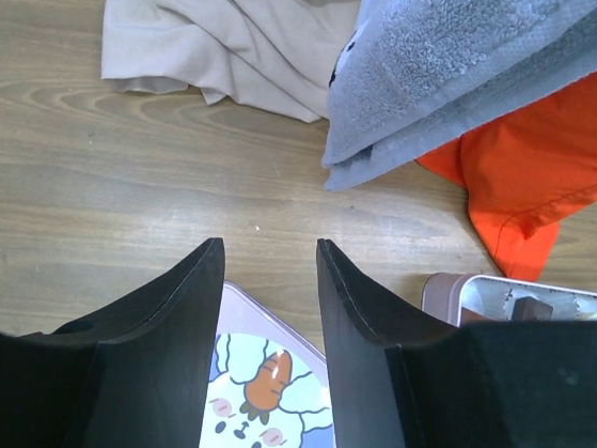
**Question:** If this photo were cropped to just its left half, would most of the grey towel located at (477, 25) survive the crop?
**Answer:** no

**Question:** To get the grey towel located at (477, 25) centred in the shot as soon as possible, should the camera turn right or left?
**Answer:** right

